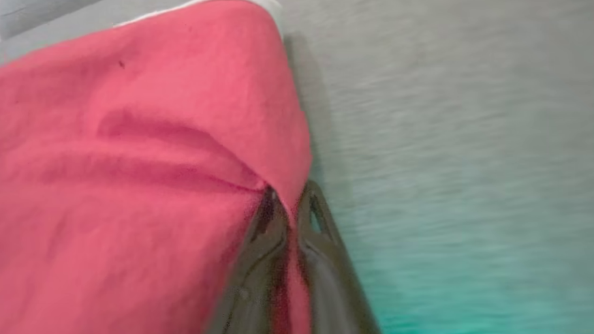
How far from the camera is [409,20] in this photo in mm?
147

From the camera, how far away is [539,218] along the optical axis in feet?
0.315

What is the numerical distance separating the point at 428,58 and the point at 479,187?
0.188ft

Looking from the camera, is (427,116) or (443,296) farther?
(427,116)

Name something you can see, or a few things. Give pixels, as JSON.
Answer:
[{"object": "garment", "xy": [90, 180]}]

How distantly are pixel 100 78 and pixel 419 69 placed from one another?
13.5cm

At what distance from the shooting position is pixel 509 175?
4.09 inches

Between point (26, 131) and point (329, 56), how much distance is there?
14.0 centimetres

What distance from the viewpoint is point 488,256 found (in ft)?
0.309

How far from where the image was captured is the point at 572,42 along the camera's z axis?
0.124 metres

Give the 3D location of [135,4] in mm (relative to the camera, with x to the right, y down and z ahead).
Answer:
(-110, -111, 224)

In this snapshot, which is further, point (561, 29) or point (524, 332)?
point (561, 29)

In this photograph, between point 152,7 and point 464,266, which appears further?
point 152,7

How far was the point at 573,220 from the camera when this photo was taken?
0.309 ft

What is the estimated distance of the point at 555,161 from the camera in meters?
0.103

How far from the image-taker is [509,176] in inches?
4.08

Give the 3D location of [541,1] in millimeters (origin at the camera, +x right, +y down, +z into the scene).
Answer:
(101, -68, 137)
